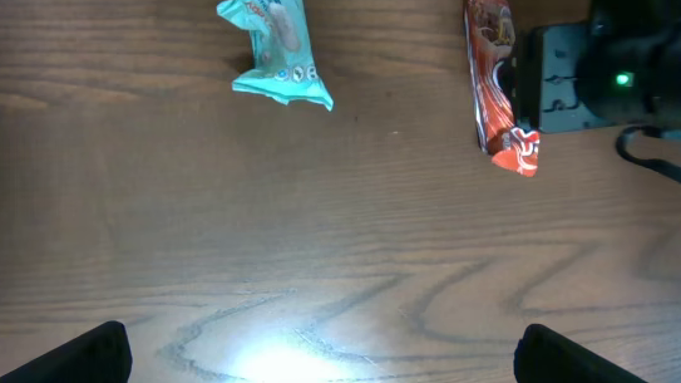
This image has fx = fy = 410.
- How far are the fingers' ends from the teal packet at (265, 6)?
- around 29.3 centimetres
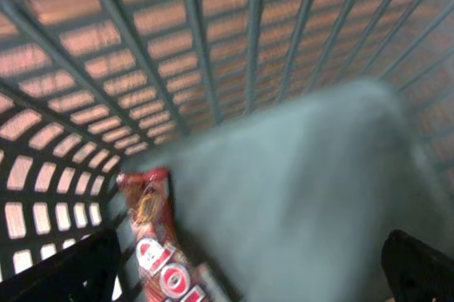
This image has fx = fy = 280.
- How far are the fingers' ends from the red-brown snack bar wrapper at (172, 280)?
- around 20.4 centimetres
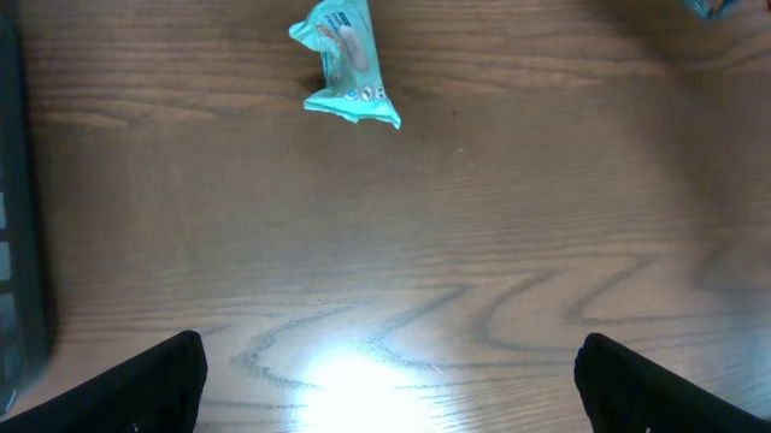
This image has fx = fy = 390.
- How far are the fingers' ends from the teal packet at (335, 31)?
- around 29.2 centimetres
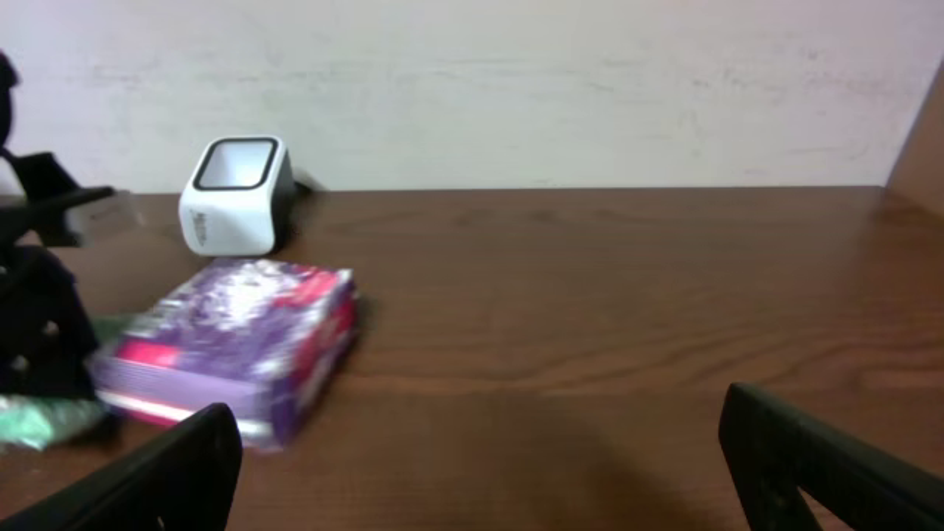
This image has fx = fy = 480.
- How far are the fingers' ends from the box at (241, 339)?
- around 22.7 centimetres
